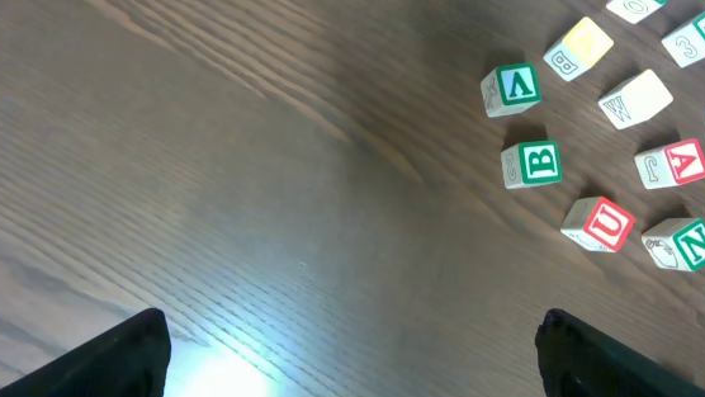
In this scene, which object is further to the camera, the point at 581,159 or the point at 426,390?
the point at 581,159

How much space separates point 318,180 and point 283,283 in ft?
0.266

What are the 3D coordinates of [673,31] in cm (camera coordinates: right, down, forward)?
(27.3, -14.2, 34.4)

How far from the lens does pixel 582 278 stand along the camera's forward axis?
32.2 cm

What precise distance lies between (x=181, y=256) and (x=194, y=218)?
2.9 centimetres

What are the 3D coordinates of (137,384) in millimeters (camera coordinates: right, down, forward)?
(-44, 38, 84)

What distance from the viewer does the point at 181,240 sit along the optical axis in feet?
1.003

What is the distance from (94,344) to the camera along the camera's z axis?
2.91 inches

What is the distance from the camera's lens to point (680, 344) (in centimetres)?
32.2

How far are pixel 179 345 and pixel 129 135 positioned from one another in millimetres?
161

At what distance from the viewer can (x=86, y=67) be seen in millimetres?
312

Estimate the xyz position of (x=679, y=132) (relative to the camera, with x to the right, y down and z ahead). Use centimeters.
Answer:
(27.0, -5.4, 33.7)

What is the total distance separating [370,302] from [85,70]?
0.282m

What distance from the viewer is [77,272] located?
0.299m

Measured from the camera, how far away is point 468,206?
1.052ft

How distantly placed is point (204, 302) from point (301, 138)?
0.463ft

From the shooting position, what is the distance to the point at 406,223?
317 mm

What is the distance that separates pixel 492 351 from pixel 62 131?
365 millimetres

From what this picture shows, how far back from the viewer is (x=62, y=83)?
310mm
